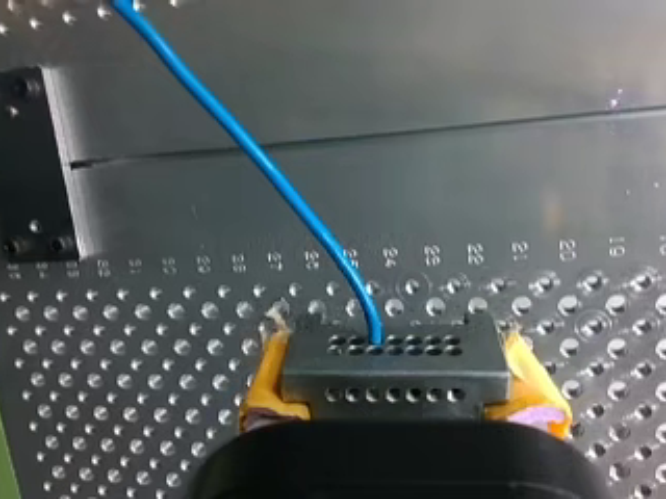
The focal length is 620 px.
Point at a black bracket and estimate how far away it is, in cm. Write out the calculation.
Pixel: (26, 165)
Endpoints: (4, 73), (48, 261)
Size in the image = √((48 − 4)² + (261 − 73)²) = 193 px
Physical size ≈ 9.8 cm
Depth = focal length × physical size / size in the image = 620 × 9.8 / 193 = 31.5 cm
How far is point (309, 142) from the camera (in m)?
0.29
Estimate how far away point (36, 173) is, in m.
0.33
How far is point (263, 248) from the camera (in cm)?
31.1
